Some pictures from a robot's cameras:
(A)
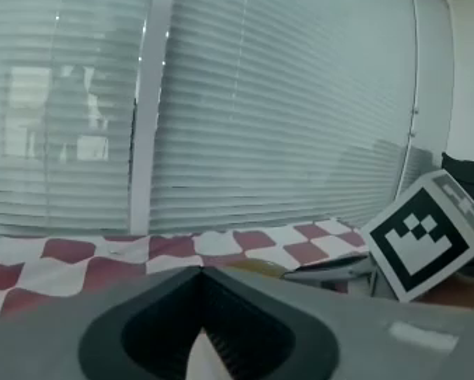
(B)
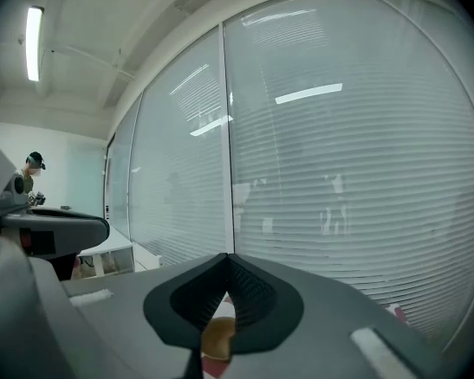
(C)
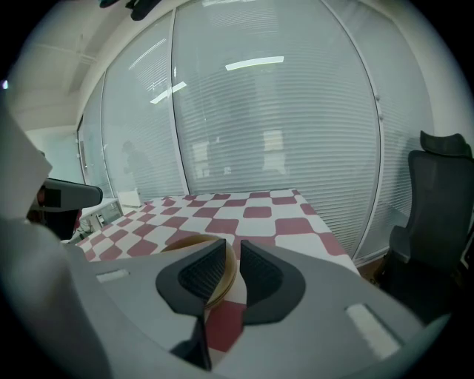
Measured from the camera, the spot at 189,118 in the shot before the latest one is 0.58 meters away.
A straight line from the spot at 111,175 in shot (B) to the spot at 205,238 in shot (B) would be 1.96 meters long.
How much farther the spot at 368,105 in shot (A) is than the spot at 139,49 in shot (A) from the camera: 0.34 meters.
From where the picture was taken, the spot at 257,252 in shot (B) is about 0.39 meters away.
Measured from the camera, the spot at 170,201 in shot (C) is 0.51 meters away.
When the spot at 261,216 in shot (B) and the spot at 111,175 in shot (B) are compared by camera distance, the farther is the spot at 111,175 in shot (B).
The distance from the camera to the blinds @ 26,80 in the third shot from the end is 0.19 meters.
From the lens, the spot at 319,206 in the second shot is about 0.31 meters away.
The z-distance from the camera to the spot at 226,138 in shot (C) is 0.47 meters.
